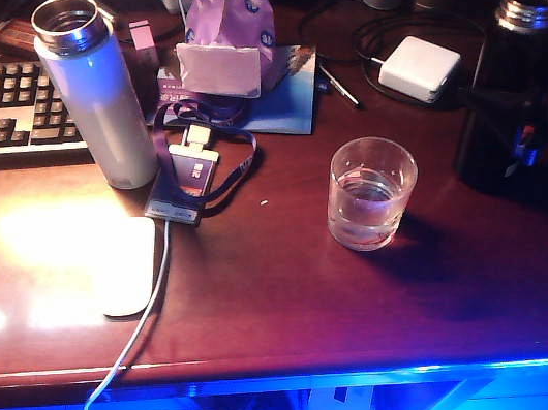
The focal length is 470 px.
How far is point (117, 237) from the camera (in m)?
0.50
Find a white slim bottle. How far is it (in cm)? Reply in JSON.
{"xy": [77, 46], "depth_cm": 38.3}
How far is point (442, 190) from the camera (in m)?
0.53
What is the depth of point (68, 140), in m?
0.56
